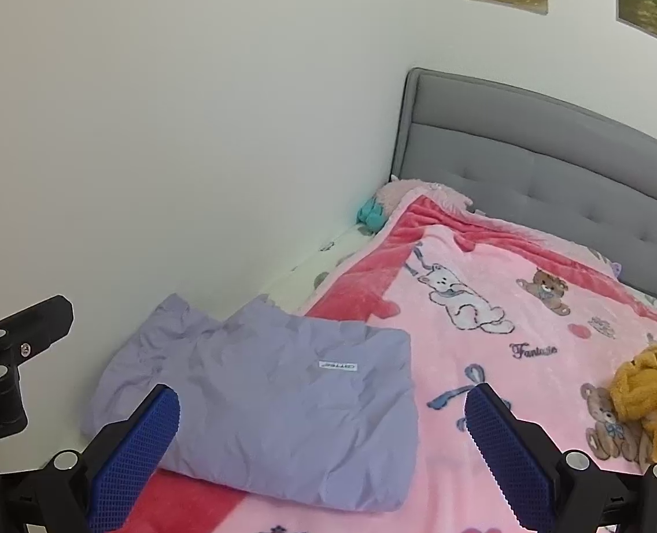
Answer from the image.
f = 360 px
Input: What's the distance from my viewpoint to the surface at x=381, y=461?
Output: 39.8 cm
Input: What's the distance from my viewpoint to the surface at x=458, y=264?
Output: 107.3 cm
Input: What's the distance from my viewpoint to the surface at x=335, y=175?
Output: 116.2 cm
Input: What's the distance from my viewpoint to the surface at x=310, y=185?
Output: 103.4 cm
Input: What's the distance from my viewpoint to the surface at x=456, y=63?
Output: 144.9 cm
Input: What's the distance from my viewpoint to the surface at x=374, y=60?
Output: 113.8 cm
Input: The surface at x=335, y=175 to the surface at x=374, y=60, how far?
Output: 47.7 cm
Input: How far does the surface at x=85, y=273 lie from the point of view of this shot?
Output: 46.4 cm
